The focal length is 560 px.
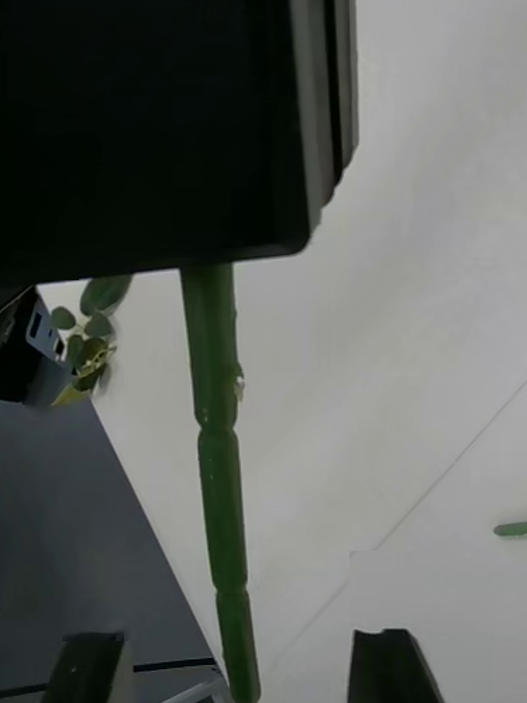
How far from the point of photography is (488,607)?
1.006 ft

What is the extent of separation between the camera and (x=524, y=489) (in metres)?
0.308

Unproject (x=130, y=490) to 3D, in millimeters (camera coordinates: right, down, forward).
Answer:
(-427, 448, 1739)

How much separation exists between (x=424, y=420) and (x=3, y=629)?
94.07 inches

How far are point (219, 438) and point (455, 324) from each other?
1.016ft

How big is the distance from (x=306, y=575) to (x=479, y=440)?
15.6cm

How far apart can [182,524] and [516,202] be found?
1.197ft

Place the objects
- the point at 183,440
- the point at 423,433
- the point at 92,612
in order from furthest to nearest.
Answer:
1. the point at 92,612
2. the point at 183,440
3. the point at 423,433

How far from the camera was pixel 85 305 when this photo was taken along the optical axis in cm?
68.7

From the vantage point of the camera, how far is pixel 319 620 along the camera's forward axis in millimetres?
376

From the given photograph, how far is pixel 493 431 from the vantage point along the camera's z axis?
1.070 feet

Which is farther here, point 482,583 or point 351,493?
point 351,493

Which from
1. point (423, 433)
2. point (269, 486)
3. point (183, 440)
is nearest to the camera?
point (423, 433)

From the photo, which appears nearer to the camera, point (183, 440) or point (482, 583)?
point (482, 583)

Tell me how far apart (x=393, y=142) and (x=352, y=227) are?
0.221 ft

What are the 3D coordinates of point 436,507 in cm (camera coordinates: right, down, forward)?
(10.5, 9.5, 33.9)

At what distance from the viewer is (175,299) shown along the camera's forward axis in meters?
0.571

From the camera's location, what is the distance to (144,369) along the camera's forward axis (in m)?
0.582

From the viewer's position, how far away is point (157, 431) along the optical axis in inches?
21.51

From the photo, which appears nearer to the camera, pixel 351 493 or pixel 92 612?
pixel 351 493

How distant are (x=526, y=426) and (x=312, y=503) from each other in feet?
0.513

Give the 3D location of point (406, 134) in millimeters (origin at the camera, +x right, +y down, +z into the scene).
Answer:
(104, -158, 415)

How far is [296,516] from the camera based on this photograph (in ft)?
1.340
